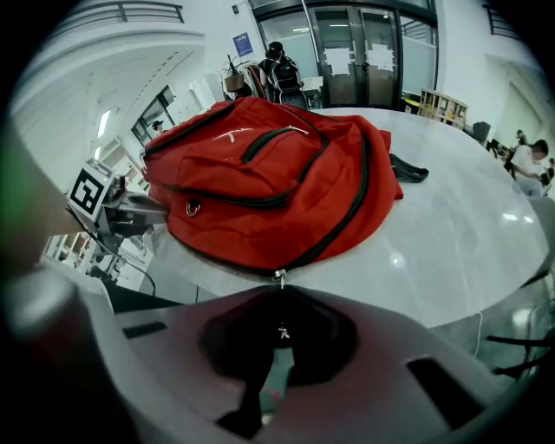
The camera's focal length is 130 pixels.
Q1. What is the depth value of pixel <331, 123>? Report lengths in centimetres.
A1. 21.2 centimetres

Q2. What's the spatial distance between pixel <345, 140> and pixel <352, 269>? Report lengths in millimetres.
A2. 198 millimetres

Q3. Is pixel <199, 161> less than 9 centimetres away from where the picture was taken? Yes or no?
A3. no

